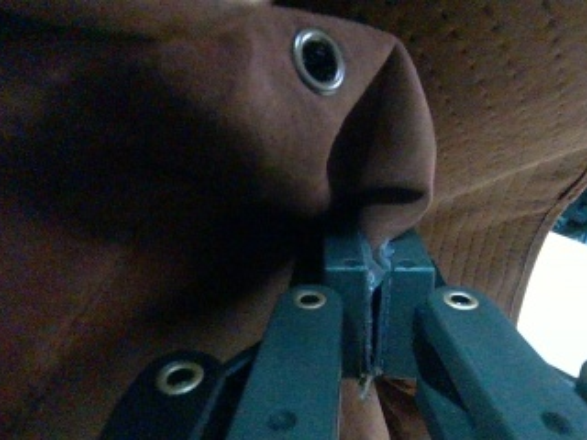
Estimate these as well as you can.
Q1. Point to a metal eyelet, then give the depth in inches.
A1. <320, 57>, 3.0in

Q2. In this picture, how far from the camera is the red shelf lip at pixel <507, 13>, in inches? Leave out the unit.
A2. Not in the image

